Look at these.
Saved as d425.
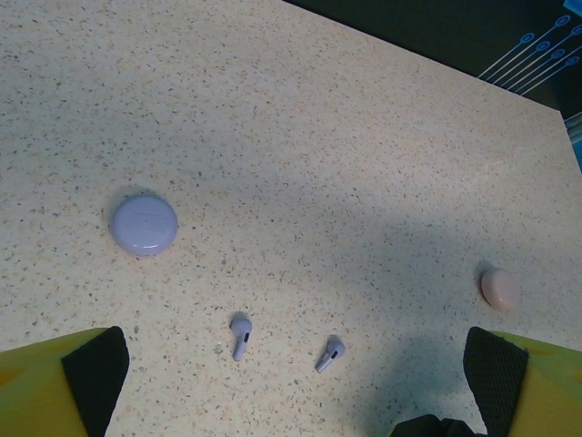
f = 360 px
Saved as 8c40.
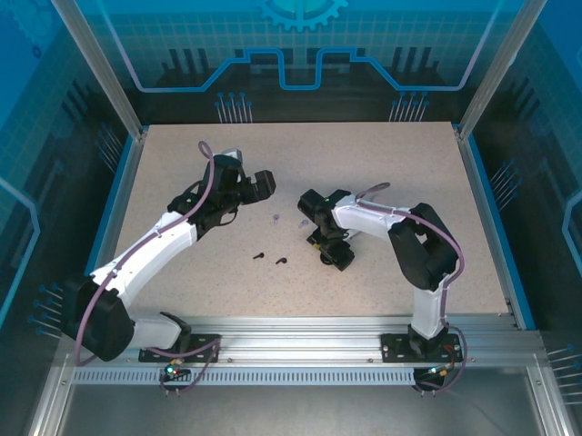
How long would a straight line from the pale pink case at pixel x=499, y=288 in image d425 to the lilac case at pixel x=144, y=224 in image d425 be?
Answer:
15.4 inches
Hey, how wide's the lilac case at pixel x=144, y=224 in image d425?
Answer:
1.9 inches
